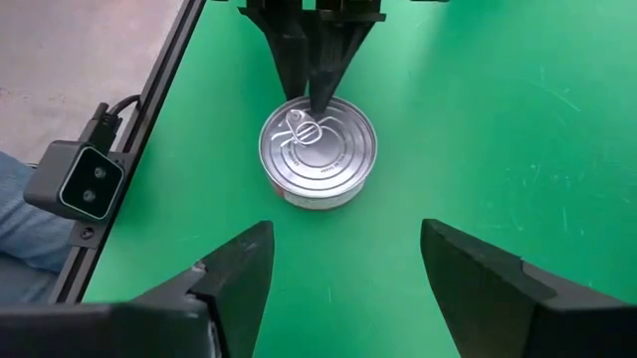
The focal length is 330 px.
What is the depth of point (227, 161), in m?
0.263
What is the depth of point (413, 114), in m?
0.281
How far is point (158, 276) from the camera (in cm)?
22.6
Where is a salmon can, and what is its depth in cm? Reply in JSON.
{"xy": [317, 147], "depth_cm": 22.3}
